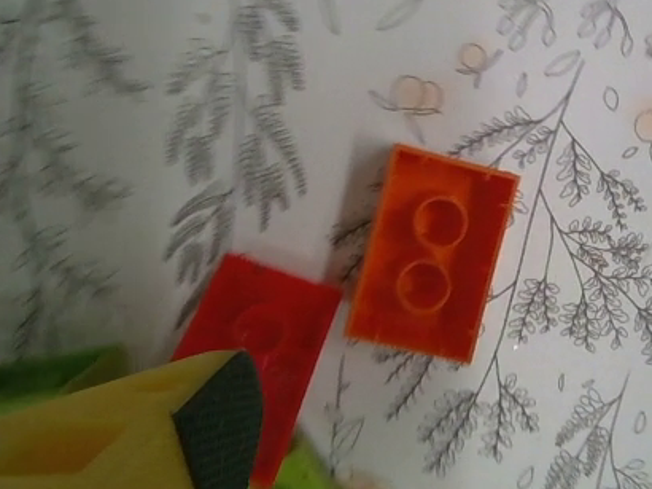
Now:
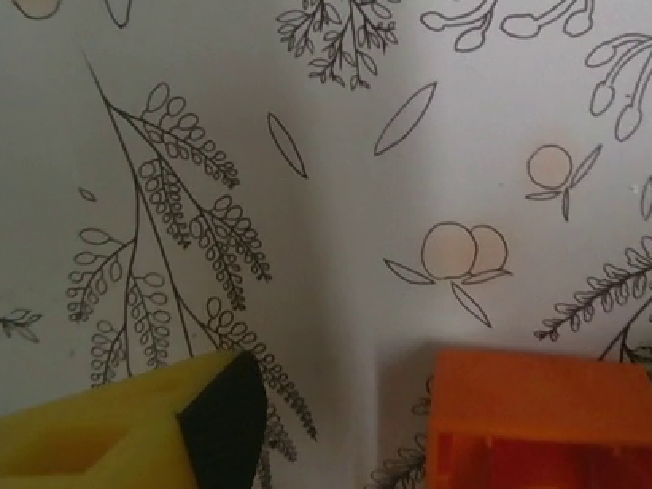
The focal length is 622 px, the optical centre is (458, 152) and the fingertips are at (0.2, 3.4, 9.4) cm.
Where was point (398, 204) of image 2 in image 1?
[385, 60]
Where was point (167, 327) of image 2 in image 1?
[228, 108]
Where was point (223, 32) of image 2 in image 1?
out of view
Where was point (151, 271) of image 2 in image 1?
[229, 72]
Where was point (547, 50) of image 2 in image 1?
out of view
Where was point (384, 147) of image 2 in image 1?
[383, 27]
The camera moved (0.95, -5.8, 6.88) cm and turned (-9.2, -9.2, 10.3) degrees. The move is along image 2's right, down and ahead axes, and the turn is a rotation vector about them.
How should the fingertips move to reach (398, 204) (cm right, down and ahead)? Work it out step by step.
Match in image 1: (385, 60)
Lens distortion: small
Corrected for the turn = (385, 60) rotated by (9.2, 9.2, -10.3) degrees = (459, -38)
Parallax in y = -38 - 204 = -242 px
Pixels from centre = -38 - 152 = -190 px
Depth = (focal length × move down - pixels from centre × move ahead) / parallax = (622 × (-5.8) - (-190) × 6.88) / (-242) = (-3607.6 - (-1307.2)) / (-242) = -2300.4 / (-242) = 9.5 cm
Right of the camera = (x - centre x) × depth / focal length = (398 - 458) × 9.5 / 622 = -0.9 cm
Down from the camera = (y - centre y) × depth / focal length = (204 - 152) × 9.5 / 622 = 0.8 cm
From the fingertips = (right, down, depth) - fingertips = (-0.9, 0.8, 9.5) - (0.2, 3.4, 9.4) = (-1.1, -2.6, 0.1) cm
If I closed now, would that point be between the fingertips? no
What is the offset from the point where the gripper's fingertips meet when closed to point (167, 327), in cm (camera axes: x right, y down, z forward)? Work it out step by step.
Match in image 1: (228, 108)
Lens distortion: small
Corrected for the turn = (228, 108) rotated by (9.2, 9.2, -10.3) degrees = (320, 43)
Parallax in y = 43 - 327 = -284 px
Pixels from centre = 43 - 152 = -109 px
Depth = (focal length × move down - pixels from centre × move ahead) / parallax = (622 × (-5.8) - (-109) × 6.88) / (-284) = (-3607.6 - (-749.92)) / (-284) = -2857.68 / (-284) = 10.1 cm
Right of the camera = (x - centre x) × depth / focal length = (167 - 458) × 10.1 / 622 = -4.7 cm
Down from the camera = (y - centre y) × depth / focal length = (327 - 152) × 10.1 / 622 = 2.8 cm
From the fingertips = (right, down, depth) - fingertips = (-4.7, 2.8, 10.1) - (0.2, 3.4, 9.4) = (-4.9, -0.6, 0.7) cm
If I closed now, would that point be between the fingertips? maybe
